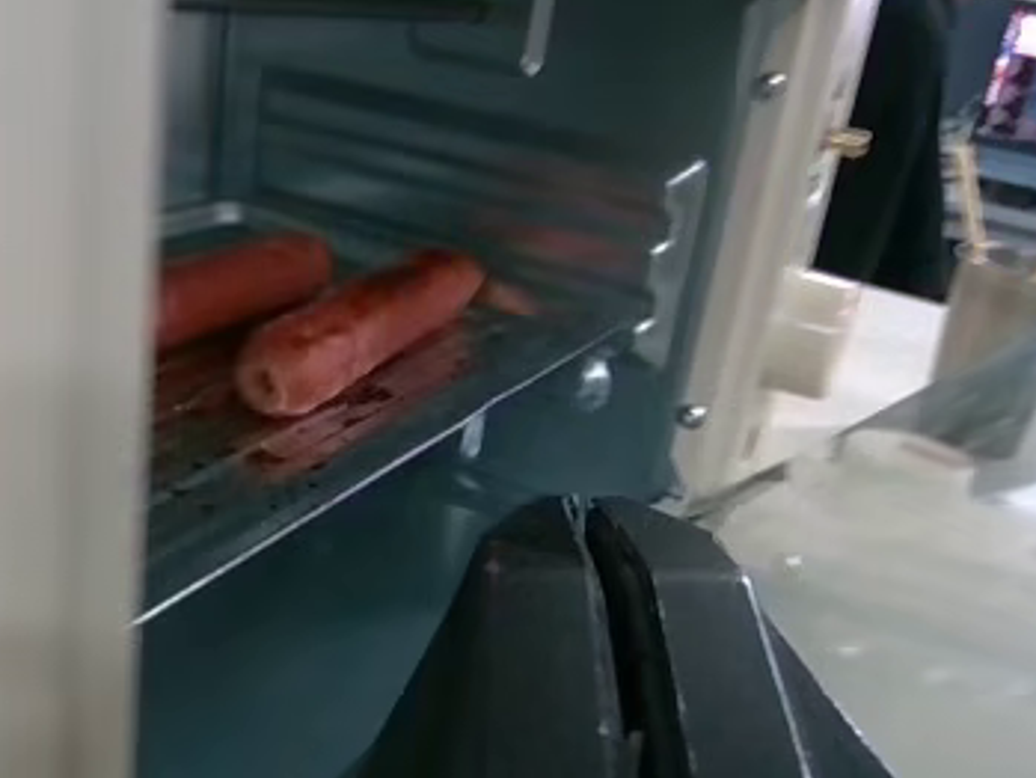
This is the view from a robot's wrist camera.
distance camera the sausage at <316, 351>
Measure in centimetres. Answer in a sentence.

Measured from the camera, the sausage at <316, 351> is 32.4 cm away.

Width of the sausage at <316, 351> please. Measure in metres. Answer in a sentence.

Measured across, the sausage at <316, 351> comes to 0.025 m.

